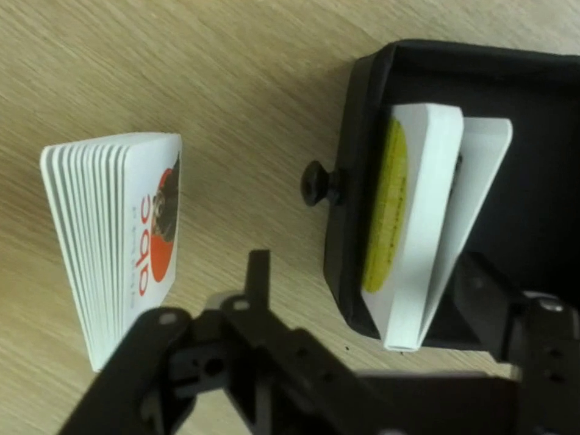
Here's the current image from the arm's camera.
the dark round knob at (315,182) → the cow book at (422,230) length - 2.7 inches
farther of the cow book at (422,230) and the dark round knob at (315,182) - the dark round knob
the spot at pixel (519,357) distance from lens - 3.7 inches
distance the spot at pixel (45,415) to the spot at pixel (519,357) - 12.4 inches
